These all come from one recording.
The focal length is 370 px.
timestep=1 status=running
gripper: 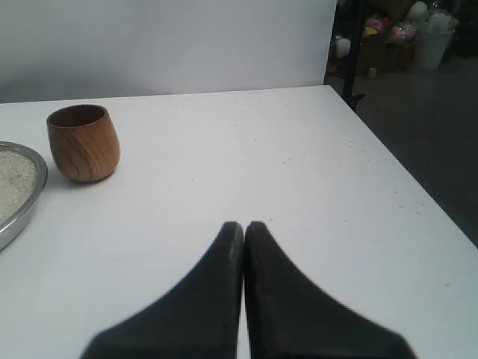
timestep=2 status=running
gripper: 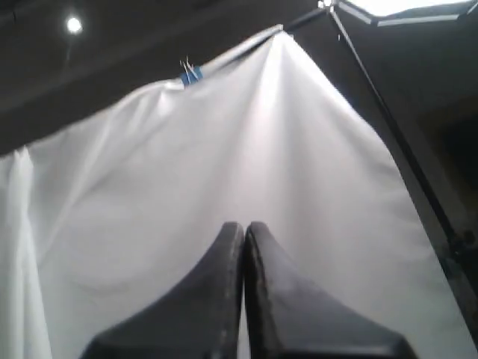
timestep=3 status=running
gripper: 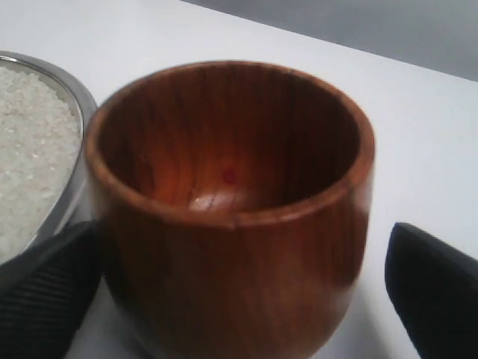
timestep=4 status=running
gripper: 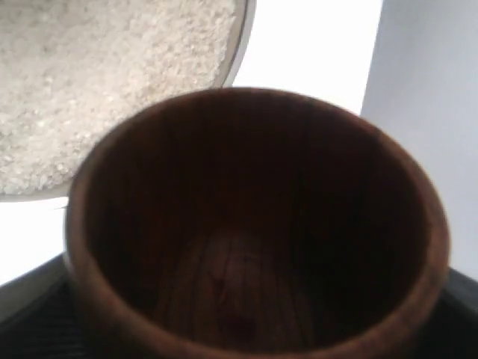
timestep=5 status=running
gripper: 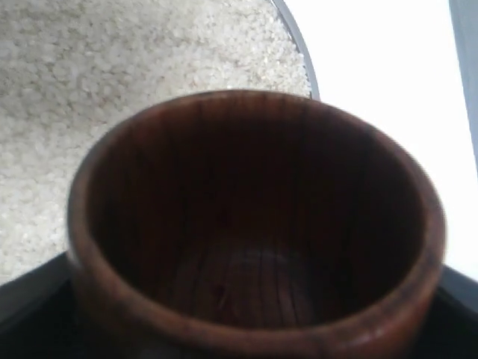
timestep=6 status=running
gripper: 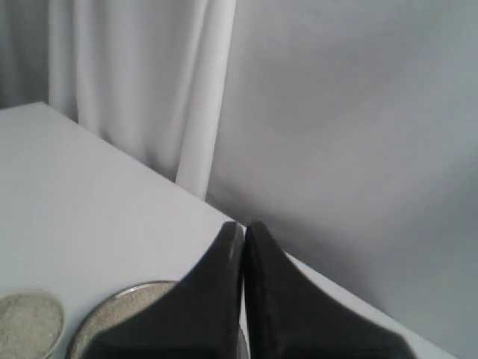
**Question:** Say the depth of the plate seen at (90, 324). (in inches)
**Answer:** 20.1in.

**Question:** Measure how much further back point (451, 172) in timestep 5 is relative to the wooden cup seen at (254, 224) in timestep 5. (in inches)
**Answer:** 9.1in.

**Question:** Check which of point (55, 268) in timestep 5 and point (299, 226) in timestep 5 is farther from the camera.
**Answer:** Point (299, 226) in timestep 5.

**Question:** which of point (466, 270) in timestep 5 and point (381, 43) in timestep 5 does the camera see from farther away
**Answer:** Point (466, 270) in timestep 5.

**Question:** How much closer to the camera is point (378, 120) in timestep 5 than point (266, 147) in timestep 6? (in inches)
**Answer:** 16.9in.

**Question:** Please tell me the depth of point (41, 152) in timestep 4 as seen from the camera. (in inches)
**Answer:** 7.4in.

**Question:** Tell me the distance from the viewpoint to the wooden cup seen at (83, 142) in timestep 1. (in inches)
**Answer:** 16.2in.

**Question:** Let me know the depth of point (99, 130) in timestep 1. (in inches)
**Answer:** 16.5in.

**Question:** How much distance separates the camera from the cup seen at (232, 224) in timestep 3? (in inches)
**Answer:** 2.6in.

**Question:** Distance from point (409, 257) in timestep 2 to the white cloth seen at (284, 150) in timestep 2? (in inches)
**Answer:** 12.9in.

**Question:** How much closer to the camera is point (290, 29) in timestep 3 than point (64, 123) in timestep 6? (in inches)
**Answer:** 24.6in.

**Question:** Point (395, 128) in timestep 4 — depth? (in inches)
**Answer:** 17.3in.

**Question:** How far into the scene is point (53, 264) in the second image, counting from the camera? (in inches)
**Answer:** 35.1in.

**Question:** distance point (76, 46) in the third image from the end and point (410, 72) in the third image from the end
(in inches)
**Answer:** 14.1in.

